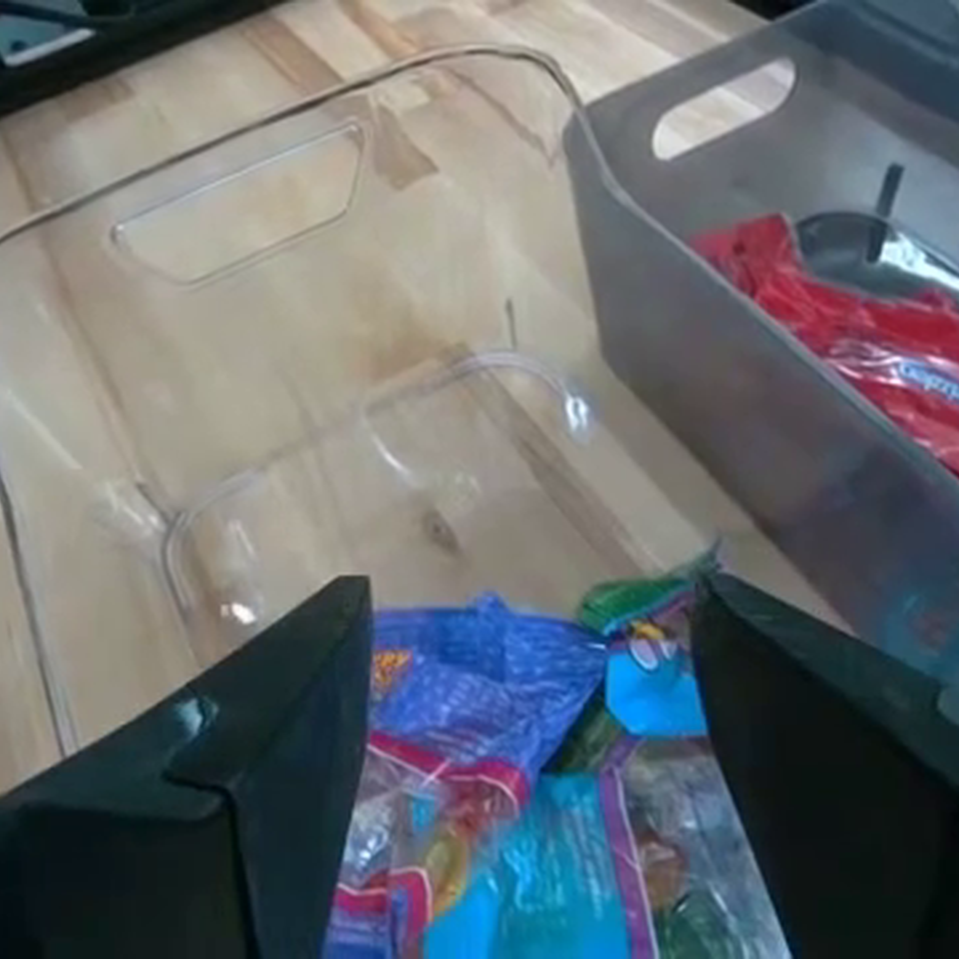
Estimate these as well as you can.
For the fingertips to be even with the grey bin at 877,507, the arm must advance 7.9 centimeters.
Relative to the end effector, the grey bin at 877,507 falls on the right.
